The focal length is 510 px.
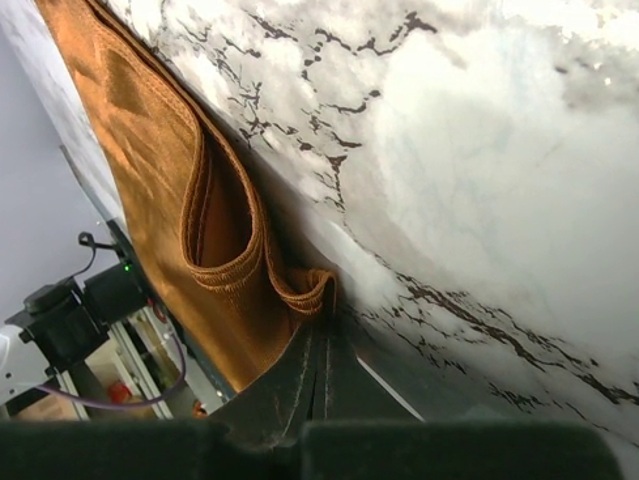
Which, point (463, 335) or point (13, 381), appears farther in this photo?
point (13, 381)

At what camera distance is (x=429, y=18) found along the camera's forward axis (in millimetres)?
65

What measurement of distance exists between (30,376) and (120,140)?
0.404m

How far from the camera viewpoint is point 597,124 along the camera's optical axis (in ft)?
0.171

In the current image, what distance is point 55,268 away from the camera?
34.95 inches

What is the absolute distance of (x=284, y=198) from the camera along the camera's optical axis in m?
0.135

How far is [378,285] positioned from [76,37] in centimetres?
19.5

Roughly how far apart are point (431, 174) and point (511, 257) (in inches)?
0.69

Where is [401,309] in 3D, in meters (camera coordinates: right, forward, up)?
(0.018, 0.109, -0.015)

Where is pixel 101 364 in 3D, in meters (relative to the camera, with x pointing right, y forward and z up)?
(-1.053, 2.499, -0.602)

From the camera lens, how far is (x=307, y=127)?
0.348ft

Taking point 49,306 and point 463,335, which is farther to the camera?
point 49,306

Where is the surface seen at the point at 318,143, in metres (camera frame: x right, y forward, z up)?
(0.000, 0.105, 0.020)

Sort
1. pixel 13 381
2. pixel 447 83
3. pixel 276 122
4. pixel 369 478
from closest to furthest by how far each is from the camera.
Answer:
pixel 369 478 < pixel 447 83 < pixel 276 122 < pixel 13 381

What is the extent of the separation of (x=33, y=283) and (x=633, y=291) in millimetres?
973

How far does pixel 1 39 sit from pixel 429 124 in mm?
763

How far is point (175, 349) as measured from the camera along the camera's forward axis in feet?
2.413

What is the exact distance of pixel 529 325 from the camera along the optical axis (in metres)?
0.076

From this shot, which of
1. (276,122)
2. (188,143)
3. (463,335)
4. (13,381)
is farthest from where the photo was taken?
(13,381)

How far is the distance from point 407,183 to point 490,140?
0.022m

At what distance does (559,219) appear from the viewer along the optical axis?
0.204 ft

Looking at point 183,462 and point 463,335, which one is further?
point 463,335

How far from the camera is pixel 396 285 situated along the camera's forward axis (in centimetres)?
10.6
